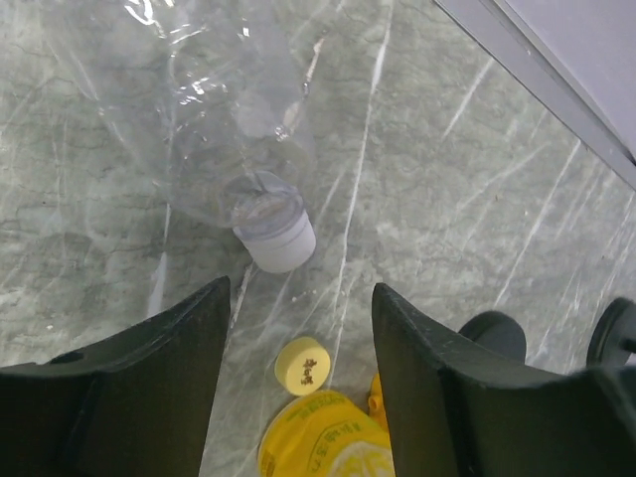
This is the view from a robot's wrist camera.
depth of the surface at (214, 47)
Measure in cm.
In this image, the depth of the surface at (214, 47) is roughly 15.6cm.
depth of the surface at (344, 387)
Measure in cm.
In this image, the depth of the surface at (344, 387) is roughly 24.6cm.
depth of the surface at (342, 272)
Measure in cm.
In this image, the depth of the surface at (342, 272) is roughly 22.3cm.
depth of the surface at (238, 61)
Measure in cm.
In this image, the depth of the surface at (238, 61) is roughly 16.3cm.
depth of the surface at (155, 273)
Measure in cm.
In this image, the depth of the surface at (155, 273) is roughly 16.5cm.
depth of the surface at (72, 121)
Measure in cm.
In this image, the depth of the surface at (72, 121) is roughly 13.7cm.
